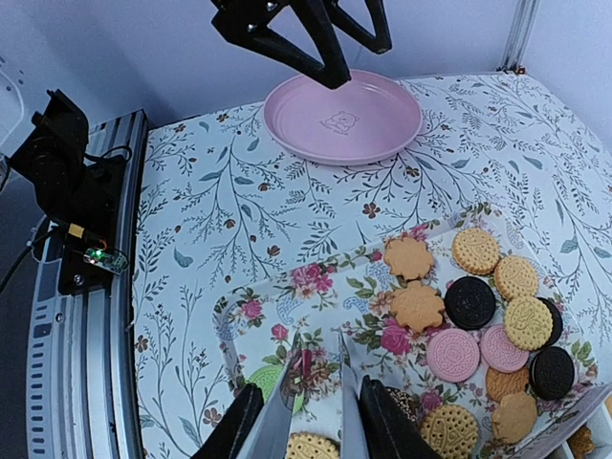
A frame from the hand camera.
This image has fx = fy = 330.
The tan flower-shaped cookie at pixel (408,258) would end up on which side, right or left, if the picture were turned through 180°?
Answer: Left.
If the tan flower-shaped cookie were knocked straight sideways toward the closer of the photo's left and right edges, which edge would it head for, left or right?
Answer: Right.
